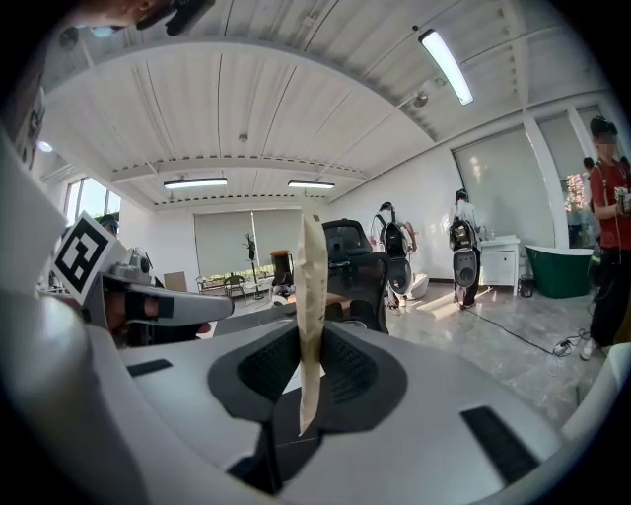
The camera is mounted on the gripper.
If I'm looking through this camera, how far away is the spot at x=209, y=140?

approx. 1626 millimetres

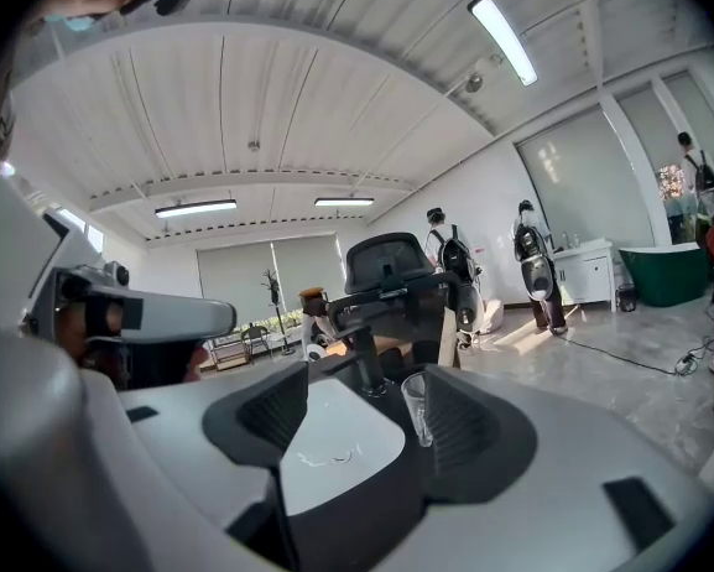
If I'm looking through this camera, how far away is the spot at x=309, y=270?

approx. 4475 millimetres

